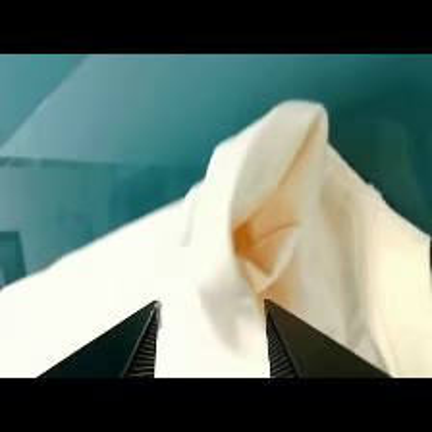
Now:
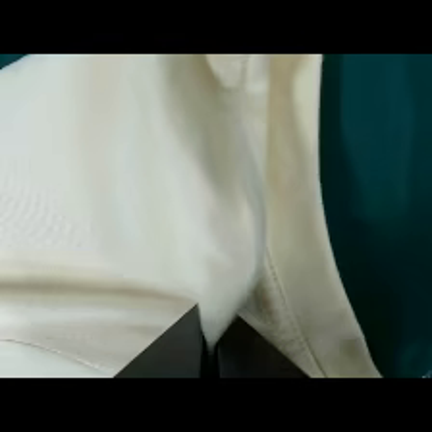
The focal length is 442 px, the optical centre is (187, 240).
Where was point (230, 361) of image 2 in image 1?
on the gripper
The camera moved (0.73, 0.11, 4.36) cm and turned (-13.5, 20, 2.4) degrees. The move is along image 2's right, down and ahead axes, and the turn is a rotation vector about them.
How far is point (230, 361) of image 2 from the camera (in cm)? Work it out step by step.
Same point in image 1: it moves with the camera, so can't triangulate
Depth ≈ 13.7 cm
